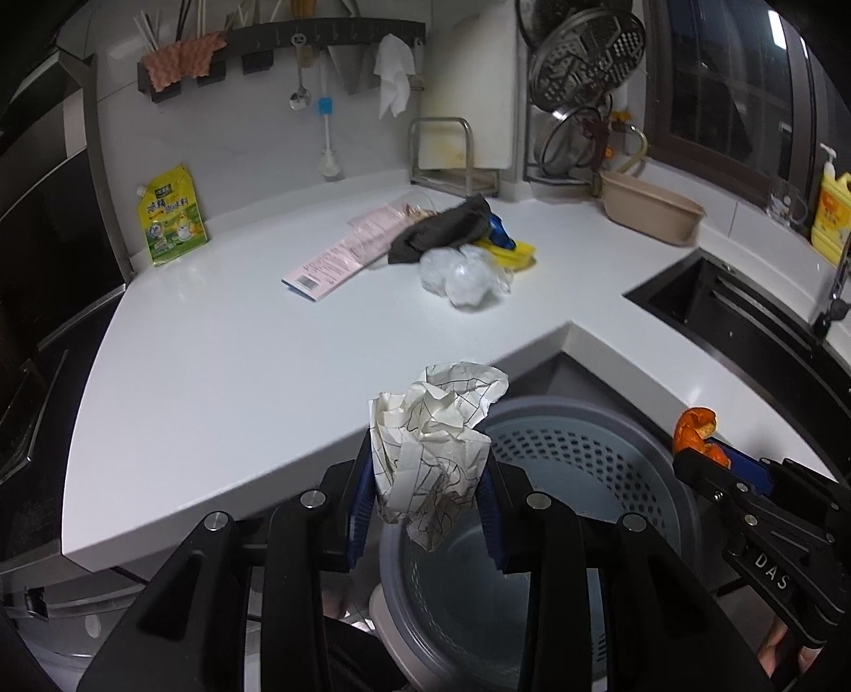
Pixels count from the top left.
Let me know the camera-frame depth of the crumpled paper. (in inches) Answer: Approximately 3.9 inches.
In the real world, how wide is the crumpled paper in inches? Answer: Approximately 1.5 inches.
